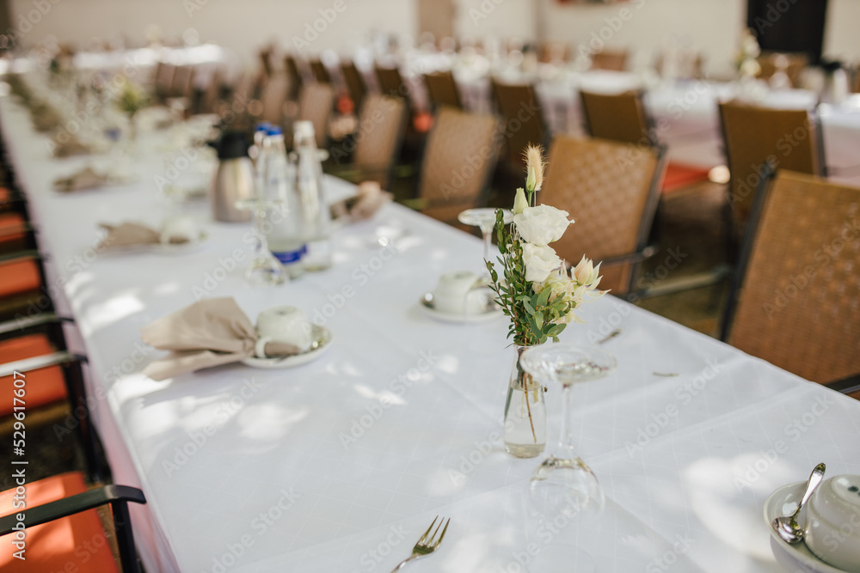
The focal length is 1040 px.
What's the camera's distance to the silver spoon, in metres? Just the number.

1.13

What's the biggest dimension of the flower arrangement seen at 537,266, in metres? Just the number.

0.22

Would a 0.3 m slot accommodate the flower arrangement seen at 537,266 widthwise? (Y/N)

Y

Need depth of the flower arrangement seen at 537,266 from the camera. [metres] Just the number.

1.14

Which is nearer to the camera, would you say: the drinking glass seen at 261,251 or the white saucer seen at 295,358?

white saucer

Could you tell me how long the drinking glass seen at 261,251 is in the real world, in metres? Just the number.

0.15

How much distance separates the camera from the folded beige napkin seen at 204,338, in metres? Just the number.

1.49

